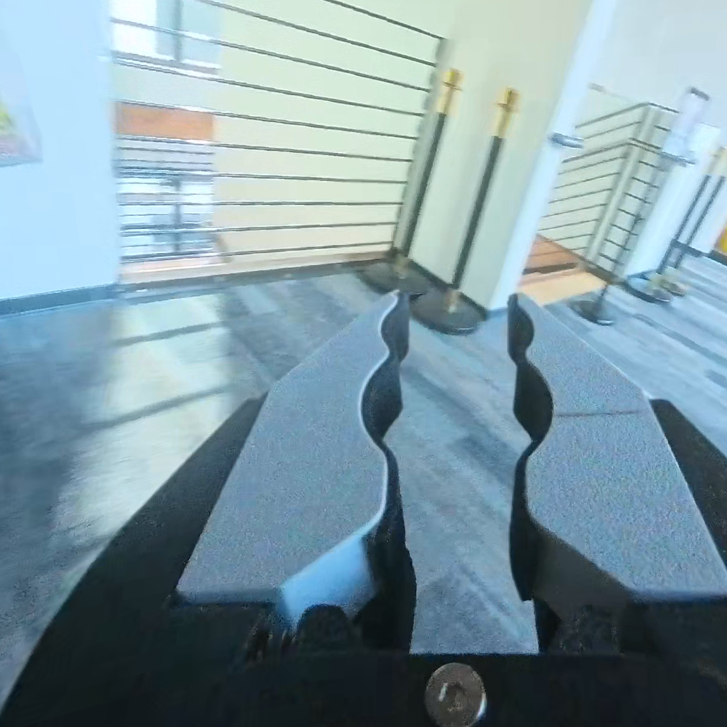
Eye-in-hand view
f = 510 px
(1) Depth ordering question: the spot at pixel (550, 122) in front of the spot at pixel (165, 422) relative to the camera?
Solution: no
(2) Estimate how far from the lens the spot at pixel (196, 491) is.
Solution: ~0.08 metres
(3) Please report the distance between the lens and the spot at pixel (590, 550).
Solution: ~0.06 metres
(4) I need to know which is nearer the camera, the spot at pixel (156, 483) or the spot at pixel (371, 403).
Solution: the spot at pixel (371, 403)
